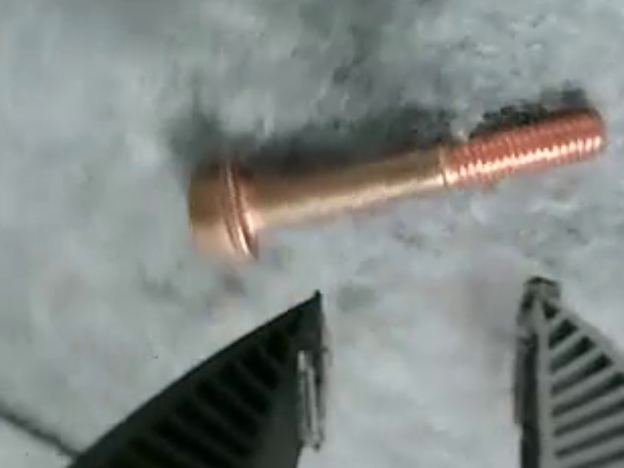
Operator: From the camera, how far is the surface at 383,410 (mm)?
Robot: 183 millimeters
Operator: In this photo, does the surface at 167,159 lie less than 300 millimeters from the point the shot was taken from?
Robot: yes
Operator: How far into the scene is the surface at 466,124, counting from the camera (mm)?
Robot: 164 millimeters
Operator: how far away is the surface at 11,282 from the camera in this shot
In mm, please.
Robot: 180 millimeters
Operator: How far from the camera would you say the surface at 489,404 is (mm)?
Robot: 181 millimeters
